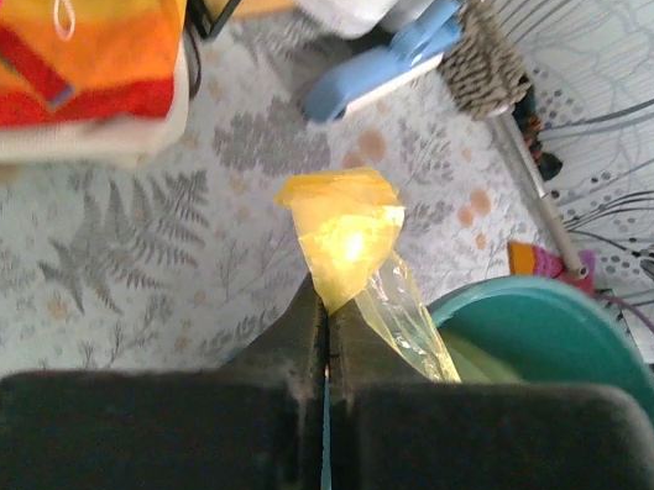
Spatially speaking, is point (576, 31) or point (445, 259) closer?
point (445, 259)

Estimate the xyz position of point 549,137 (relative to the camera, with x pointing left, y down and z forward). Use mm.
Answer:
(-356, -172, 757)

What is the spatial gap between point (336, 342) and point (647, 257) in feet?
2.553

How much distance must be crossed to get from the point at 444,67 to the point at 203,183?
0.378 m

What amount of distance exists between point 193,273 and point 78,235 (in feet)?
0.309

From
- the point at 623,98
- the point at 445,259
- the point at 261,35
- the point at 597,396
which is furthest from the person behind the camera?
the point at 623,98

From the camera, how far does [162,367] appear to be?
0.391 metres

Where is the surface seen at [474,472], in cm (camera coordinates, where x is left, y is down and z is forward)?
(-1.0, 1.5, 3.1)

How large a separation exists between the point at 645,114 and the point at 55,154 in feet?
2.319

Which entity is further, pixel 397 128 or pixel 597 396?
pixel 397 128

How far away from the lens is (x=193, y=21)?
438mm

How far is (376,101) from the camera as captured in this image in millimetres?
555

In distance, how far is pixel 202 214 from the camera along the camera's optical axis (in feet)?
1.382

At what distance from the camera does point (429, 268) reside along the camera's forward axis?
57.5 cm

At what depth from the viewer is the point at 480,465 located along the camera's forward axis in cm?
3.1

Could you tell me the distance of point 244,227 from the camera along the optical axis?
43.9 centimetres

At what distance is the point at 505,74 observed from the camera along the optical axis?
610 millimetres

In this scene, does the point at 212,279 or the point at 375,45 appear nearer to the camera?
the point at 212,279

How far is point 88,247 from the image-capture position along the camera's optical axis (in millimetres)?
376

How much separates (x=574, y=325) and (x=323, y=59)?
37.2cm

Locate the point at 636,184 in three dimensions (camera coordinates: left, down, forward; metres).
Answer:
(-0.449, -0.088, 0.683)

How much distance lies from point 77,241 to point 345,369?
0.353m

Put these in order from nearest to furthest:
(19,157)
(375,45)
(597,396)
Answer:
(597,396) → (19,157) → (375,45)
